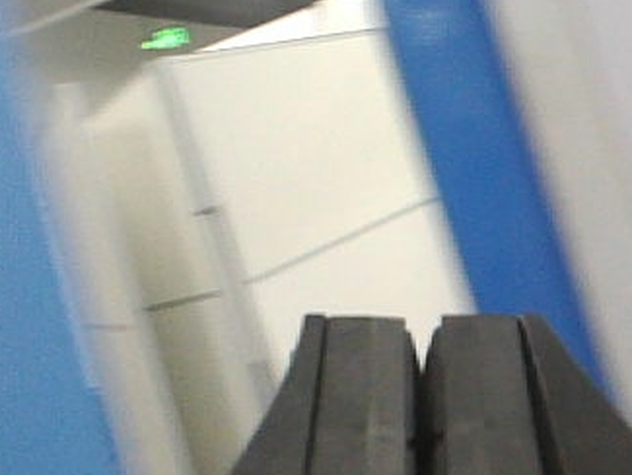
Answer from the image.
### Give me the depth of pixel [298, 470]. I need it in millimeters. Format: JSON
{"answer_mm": 87}

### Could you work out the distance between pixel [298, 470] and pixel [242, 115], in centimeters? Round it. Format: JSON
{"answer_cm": 250}

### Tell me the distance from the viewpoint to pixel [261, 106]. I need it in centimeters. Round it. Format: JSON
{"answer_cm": 260}

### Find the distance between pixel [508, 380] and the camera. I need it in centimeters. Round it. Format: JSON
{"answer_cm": 10}

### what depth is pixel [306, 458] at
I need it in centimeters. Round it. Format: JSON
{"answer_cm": 9}

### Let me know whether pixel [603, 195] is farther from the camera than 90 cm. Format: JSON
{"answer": false}

